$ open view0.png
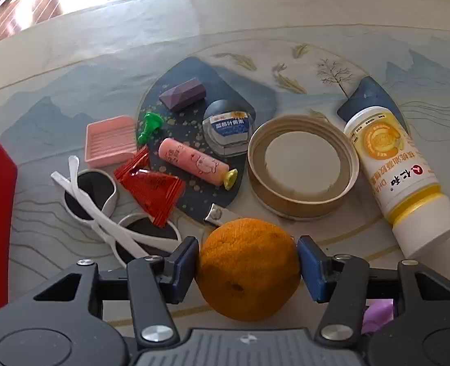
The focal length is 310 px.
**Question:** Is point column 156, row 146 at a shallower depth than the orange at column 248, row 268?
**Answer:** No

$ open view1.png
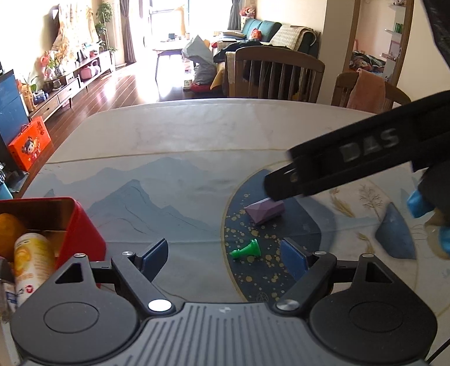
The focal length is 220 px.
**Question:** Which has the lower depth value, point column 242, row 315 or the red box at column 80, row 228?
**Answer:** Point column 242, row 315

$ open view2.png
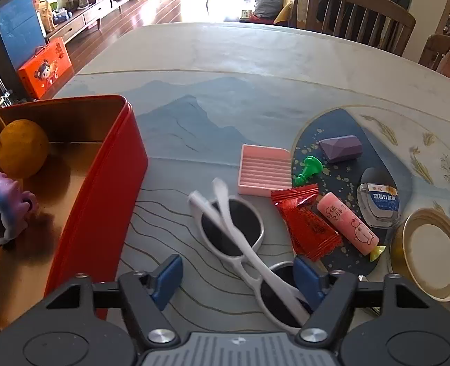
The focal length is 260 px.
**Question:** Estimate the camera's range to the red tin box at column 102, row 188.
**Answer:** 14.0 centimeters

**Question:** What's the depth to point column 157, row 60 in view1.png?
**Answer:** 267.0 centimeters

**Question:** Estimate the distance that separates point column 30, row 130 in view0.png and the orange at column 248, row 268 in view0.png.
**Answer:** 25.8 centimeters

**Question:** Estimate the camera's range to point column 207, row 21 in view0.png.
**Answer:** 35.3 centimeters

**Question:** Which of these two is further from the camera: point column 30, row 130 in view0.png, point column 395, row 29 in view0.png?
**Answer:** Point column 395, row 29 in view0.png

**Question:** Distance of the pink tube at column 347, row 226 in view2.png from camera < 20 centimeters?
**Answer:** Yes

